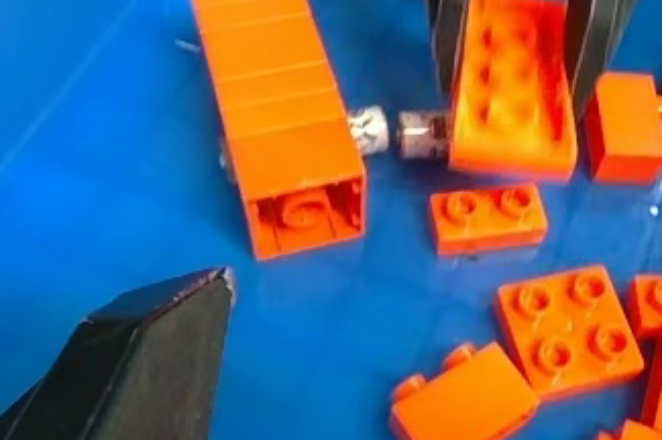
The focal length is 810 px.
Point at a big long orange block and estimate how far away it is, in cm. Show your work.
Position in the image: (294, 153)
Endpoints: (222, 125), (338, 96)
Span in the image = √((338 − 222)² + (125 − 96)²) = 120 px
True span ≈ 2.8 cm
Distance from the camera = focal length × true span / span in the image = 810 × 2.8 / 120 = 18.9 cm
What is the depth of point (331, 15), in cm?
23.9
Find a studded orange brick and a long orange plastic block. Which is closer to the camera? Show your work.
Studded orange brick: at (628, 141), depth ≈ 20.6 cm
Long orange plastic block: at (565, 324), depth ≈ 18.4 cm
Comparison: 18.4 < 20.6
Answer: long orange plastic block
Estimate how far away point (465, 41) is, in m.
0.198
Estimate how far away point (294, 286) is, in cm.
19.8
